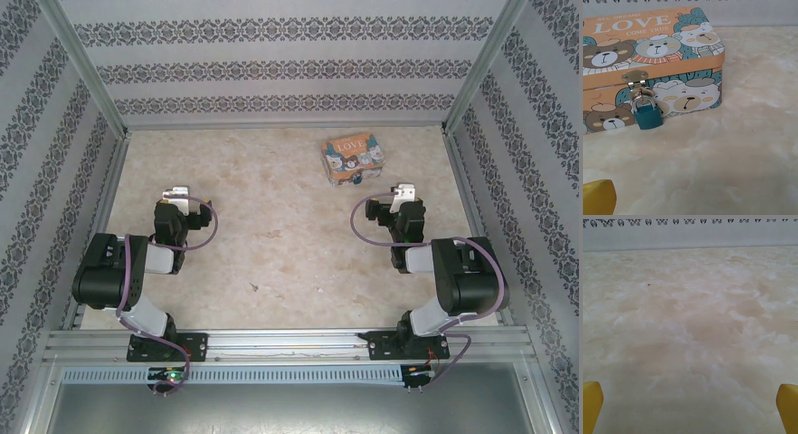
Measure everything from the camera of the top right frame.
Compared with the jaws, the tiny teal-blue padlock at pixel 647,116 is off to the left.
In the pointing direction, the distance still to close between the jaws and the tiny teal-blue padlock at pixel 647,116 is 11.7 centimeters.
